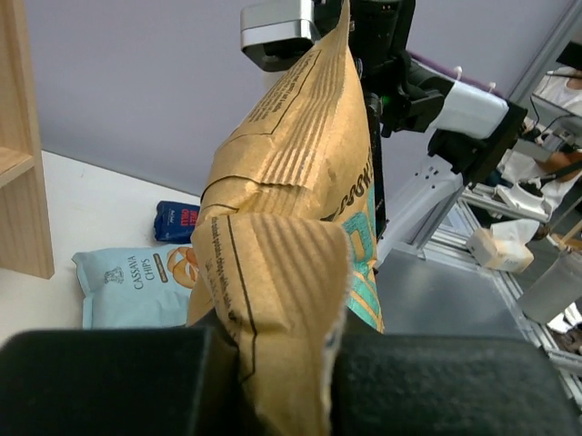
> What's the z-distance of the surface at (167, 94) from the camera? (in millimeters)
753 millimeters.
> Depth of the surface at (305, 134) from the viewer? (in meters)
0.111 meters.
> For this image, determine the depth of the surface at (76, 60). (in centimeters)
72.1 centimeters.
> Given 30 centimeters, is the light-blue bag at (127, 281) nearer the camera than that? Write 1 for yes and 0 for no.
0
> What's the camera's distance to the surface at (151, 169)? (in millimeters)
857 millimeters.
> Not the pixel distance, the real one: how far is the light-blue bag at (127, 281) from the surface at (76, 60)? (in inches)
20.7 inches.
